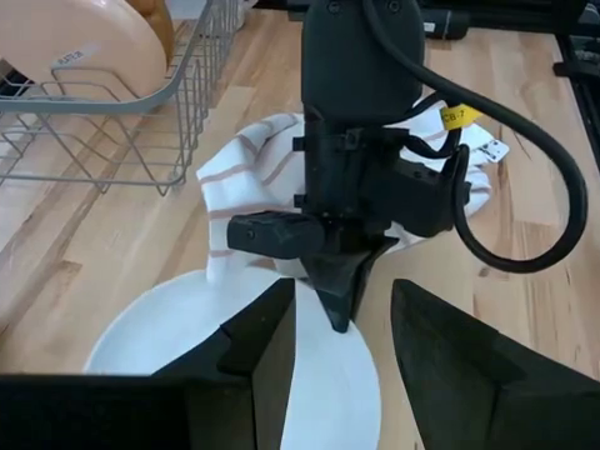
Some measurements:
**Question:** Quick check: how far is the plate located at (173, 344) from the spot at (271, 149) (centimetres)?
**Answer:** 18.3 cm

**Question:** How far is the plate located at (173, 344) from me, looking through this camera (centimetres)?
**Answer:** 32.4 cm

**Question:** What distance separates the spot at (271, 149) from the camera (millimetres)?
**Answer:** 357 mm

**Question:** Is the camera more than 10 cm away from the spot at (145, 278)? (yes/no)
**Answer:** Yes

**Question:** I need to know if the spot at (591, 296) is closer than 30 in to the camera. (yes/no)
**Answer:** Yes

